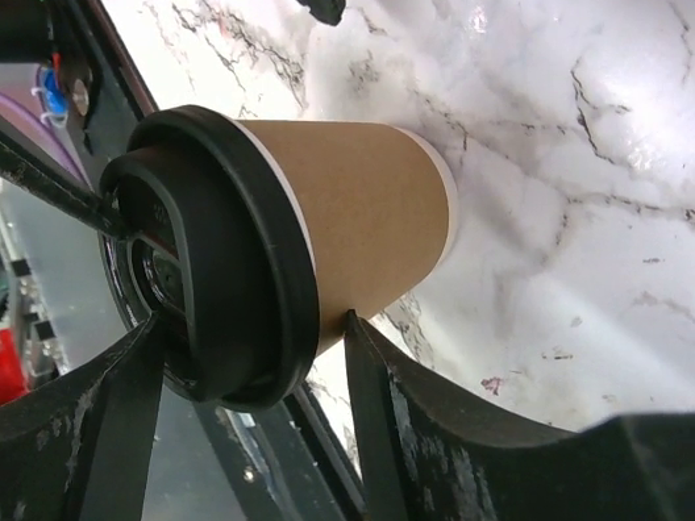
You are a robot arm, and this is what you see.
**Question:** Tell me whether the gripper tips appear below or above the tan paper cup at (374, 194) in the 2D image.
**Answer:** The gripper tips appear below the tan paper cup at (374, 194) in the 2D image.

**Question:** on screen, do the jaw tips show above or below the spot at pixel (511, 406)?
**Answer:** In the shot, the jaw tips are above the spot at pixel (511, 406).

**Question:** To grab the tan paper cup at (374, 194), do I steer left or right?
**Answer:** I'd say right.

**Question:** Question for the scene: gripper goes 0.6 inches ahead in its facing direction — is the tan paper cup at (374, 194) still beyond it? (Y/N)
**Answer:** Y

